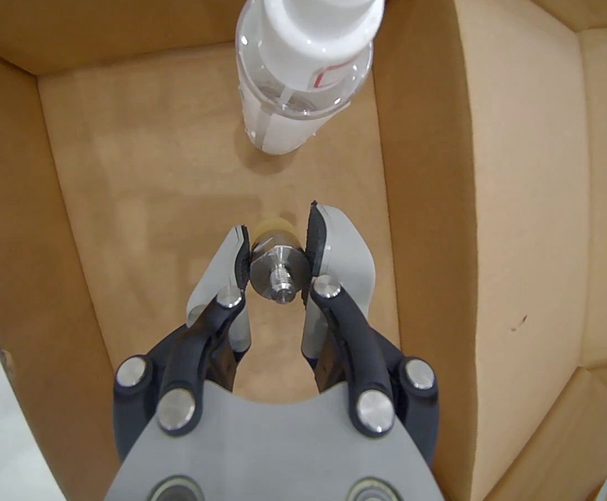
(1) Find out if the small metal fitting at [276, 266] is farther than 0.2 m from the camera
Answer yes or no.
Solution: no
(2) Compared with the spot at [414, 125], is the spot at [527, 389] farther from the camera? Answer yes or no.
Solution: yes
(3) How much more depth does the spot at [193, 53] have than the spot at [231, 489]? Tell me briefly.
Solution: Roughly 0.093 m farther from the camera.
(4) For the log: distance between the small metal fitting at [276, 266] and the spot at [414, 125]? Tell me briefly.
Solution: My estimate is 0.109 m.
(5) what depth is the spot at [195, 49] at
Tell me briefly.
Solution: The depth is 0.141 m.
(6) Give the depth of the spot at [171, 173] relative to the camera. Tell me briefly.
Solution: About 0.156 m.
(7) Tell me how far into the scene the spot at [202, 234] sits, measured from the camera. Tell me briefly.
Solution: It's 0.168 m away.
